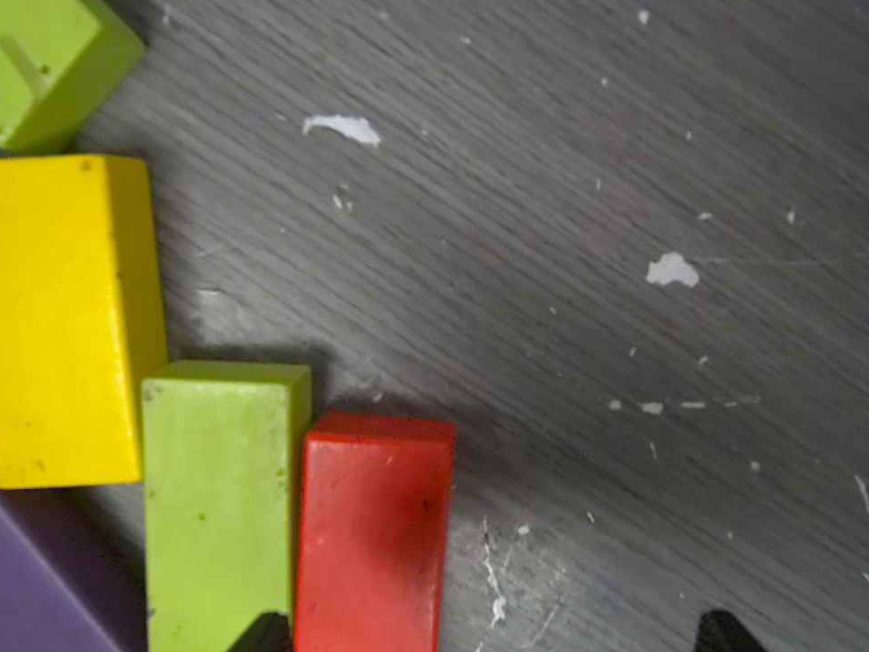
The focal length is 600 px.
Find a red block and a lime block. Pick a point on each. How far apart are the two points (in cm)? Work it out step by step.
Red block: at (370, 575), depth: about 12.2 cm
Lime block: at (214, 508), depth: about 12.0 cm
Gap across the image: about 3.3 cm
Depth gap = 12.2 - 12.0 = 0.2 cm
Total distance = sqrt(gap across the image^2 + depth gap^2) = sqrt(3.3^2 + 0.2^2) = 3.3 cm
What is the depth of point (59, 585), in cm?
12.2
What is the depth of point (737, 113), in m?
0.122
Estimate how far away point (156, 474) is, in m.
0.119
